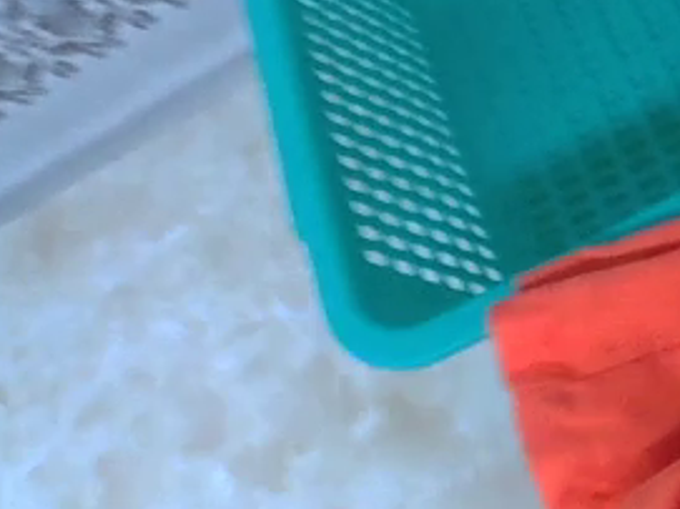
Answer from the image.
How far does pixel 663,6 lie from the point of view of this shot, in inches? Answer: 16.0 in
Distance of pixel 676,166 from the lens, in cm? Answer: 37.4 cm
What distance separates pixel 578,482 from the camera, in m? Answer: 0.246 m
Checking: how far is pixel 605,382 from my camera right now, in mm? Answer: 252 mm
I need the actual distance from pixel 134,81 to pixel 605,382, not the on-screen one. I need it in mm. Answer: 408 mm
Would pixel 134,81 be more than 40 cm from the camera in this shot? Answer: Yep
